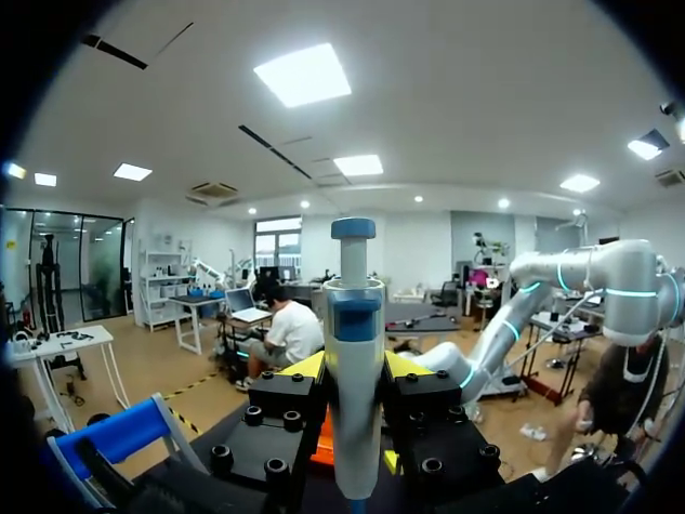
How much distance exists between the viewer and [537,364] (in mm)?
1928

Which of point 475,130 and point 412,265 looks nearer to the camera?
point 475,130

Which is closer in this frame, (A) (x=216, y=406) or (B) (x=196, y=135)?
(A) (x=216, y=406)

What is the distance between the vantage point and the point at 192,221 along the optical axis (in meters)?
4.34

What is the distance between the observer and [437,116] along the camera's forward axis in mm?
1776

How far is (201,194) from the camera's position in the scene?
147.98 inches

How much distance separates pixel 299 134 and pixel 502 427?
3.36m

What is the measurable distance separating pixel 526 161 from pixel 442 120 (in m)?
1.52

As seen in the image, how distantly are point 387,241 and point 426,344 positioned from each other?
8.632 feet

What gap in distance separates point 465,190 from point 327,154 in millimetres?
2487

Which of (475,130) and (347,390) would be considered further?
(475,130)

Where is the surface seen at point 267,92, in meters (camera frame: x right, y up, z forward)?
(-0.638, 1.379, 1.486)

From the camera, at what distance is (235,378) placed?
1.99m

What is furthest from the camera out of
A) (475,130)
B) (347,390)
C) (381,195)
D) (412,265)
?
(412,265)

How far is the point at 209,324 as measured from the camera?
387.6 centimetres

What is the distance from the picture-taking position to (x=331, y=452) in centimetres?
38.9

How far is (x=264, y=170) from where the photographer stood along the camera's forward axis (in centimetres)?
312.5

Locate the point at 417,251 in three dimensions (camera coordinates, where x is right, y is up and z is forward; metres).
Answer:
(1.677, 0.130, 4.996)

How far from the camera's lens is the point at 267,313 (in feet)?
7.13

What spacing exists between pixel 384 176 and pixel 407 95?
6.452 feet

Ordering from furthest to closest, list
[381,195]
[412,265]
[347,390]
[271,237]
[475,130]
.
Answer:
[271,237] > [412,265] > [381,195] > [475,130] > [347,390]

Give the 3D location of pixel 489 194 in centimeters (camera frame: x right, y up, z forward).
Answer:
(268.1, 119.4, 349.6)

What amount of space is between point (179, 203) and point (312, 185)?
3003 mm
